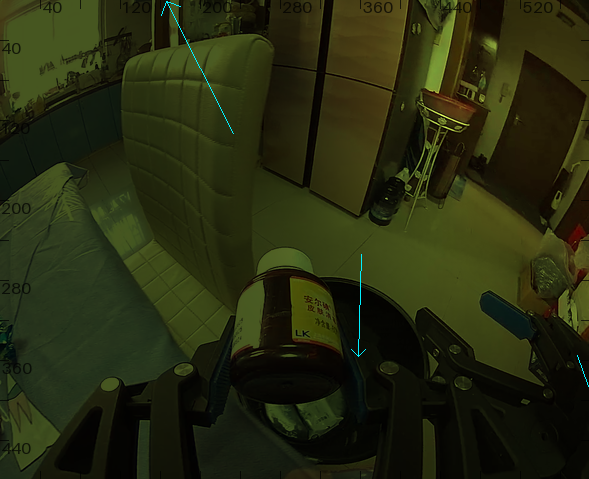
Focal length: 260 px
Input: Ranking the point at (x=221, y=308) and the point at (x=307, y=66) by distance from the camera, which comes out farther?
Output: The point at (x=307, y=66)
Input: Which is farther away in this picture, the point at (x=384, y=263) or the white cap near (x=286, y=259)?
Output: The point at (x=384, y=263)
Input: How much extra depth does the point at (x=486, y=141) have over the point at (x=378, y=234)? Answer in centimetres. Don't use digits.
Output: One hundred thirteen centimetres
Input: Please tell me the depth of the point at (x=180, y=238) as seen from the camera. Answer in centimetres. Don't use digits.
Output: Forty-nine centimetres
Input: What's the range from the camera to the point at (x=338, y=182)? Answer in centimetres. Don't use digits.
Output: One hundred forty-seven centimetres
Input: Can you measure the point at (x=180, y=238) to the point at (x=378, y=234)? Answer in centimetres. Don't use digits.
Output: One hundred twenty-one centimetres
